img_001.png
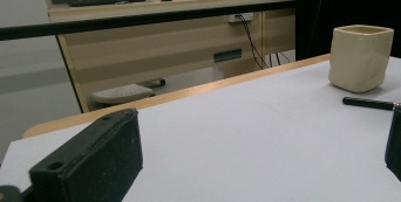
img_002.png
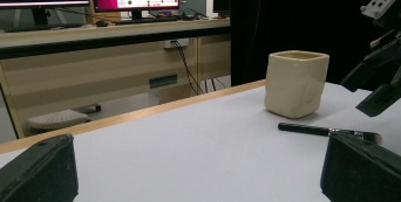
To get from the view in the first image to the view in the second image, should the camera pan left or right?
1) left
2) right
2)
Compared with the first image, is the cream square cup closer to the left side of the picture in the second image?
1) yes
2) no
1)
